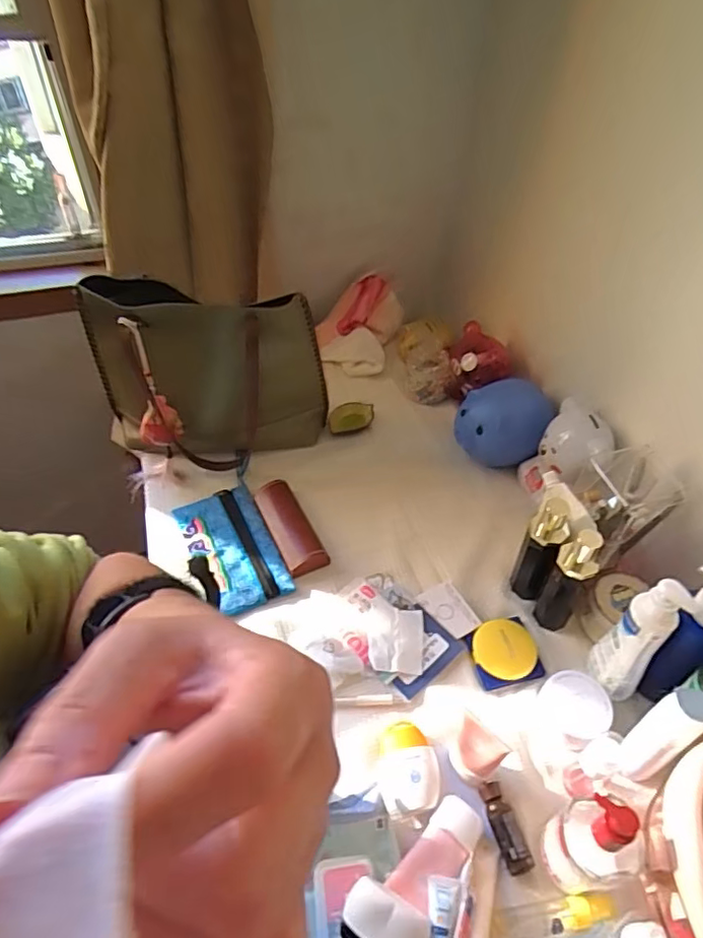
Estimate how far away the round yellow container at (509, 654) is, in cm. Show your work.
Opposite edges: (470, 650), (538, 650)
Real span: about 8.6 cm
Span in the image = 538 - 470 = 68 px
Focal length: about 580 px
Depth = focal length * real span / span in the image = 580 * 8.6 / 68 = 73.4 cm
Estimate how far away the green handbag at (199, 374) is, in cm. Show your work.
Opposite edges: (96, 369), (324, 371)
Real span: about 34.0 cm
Span in the image = sqrt((324 - 96)^2 + (371 - 369)^2) = 228 px
Depth = focal length * real span / span in the image = 580 * 34.0 / 228 = 86.5 cm
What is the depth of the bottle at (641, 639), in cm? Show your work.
Opposite edges: (676, 580), (603, 687)
Real span: about 14.4 cm
Span in the image = sqrt((676 - 603)^2 + (687 - 580)^2) = 130 px
Depth = focal length * real span / span in the image = 580 * 14.4 / 130 = 64.2 cm
